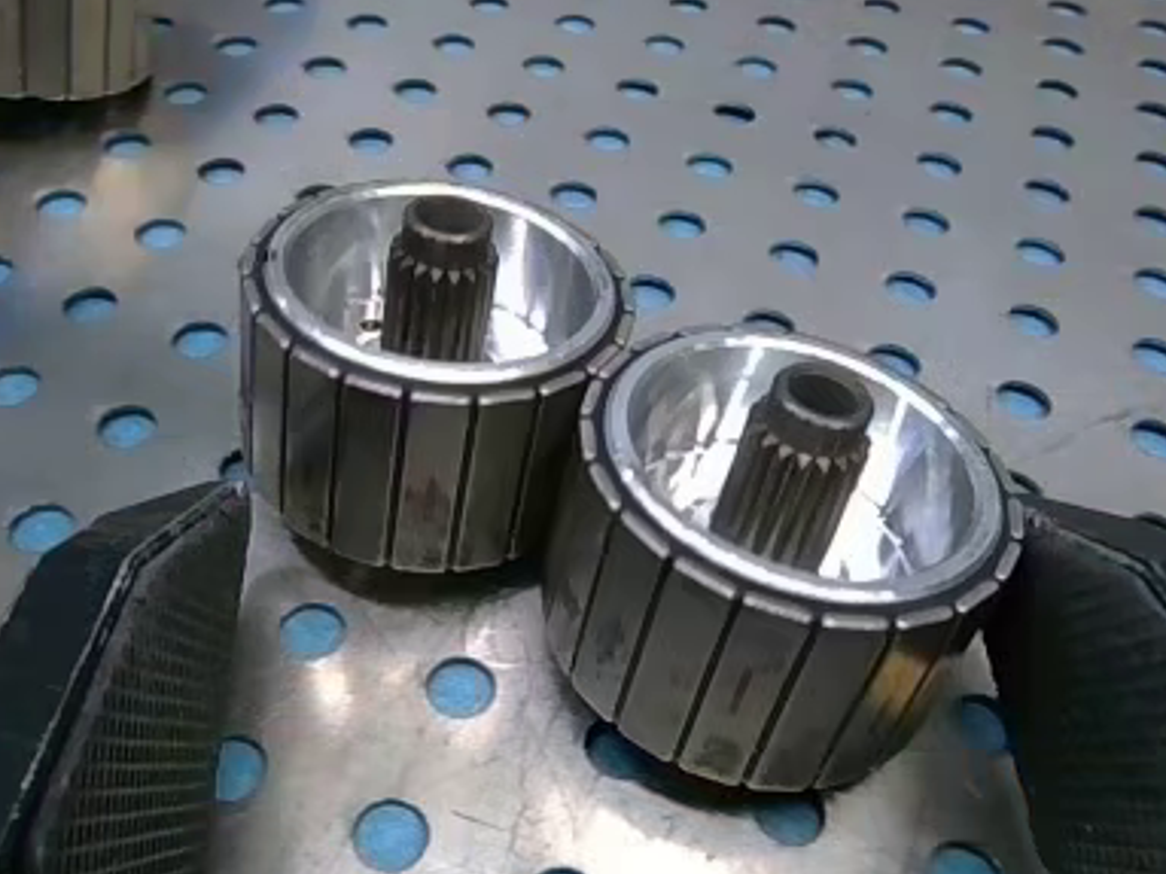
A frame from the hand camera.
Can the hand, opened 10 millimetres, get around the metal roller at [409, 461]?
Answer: no
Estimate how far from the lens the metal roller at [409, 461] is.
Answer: roughly 101 millimetres
